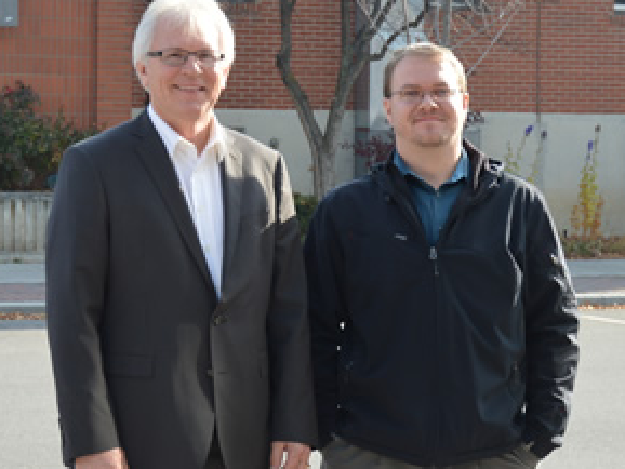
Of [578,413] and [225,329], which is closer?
[225,329]

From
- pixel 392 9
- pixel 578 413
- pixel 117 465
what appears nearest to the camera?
pixel 117 465

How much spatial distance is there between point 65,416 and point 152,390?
213mm

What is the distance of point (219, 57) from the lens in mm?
3753

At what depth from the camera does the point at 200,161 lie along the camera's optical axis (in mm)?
3762

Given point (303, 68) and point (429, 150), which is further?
point (303, 68)

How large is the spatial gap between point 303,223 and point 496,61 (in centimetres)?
490

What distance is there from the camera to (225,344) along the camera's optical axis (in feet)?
12.0

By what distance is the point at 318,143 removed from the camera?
65.3 ft

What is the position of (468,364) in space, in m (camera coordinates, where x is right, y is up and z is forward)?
(0.38, -0.31, 3.75)

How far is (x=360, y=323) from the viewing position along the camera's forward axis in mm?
3822

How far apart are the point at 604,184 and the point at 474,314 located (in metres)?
19.3

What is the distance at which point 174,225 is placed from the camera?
3.64 meters

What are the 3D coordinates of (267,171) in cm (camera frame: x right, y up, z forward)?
(-12, 16, 389)

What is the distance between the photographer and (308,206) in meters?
18.5

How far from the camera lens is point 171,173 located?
369cm

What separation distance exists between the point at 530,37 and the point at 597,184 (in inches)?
93.9

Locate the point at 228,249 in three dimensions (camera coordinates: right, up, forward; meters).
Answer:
(-0.21, -0.04, 3.69)

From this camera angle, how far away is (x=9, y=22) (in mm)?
18169

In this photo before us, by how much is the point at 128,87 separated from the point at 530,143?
6.31 m

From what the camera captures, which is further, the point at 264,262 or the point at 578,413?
the point at 578,413

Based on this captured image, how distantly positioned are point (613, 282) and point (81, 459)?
14.5 meters

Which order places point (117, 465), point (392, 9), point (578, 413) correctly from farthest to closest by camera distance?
1. point (392, 9)
2. point (578, 413)
3. point (117, 465)
